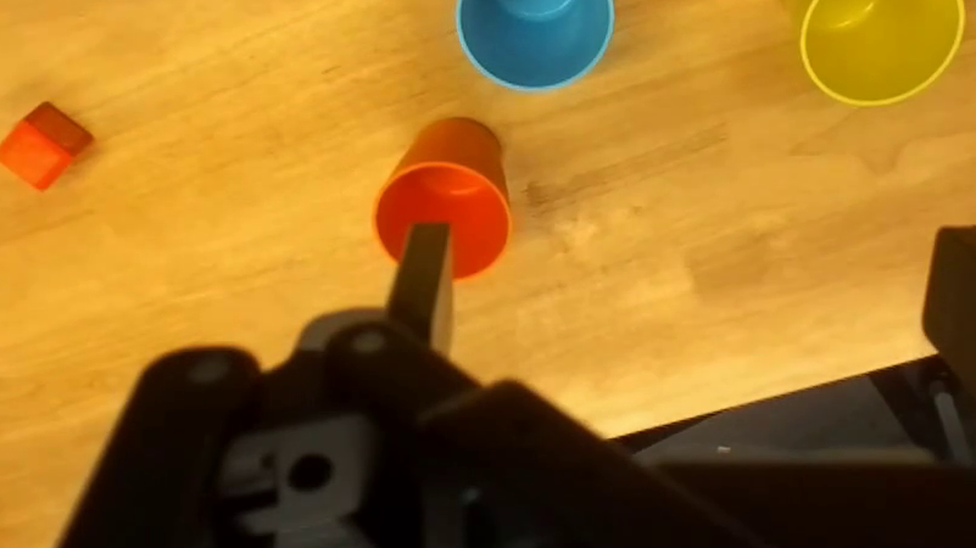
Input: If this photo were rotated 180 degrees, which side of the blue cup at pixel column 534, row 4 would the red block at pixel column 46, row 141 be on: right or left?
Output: right
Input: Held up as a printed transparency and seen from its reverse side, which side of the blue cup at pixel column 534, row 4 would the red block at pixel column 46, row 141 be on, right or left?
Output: right
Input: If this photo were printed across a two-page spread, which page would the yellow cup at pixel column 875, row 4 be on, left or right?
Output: right
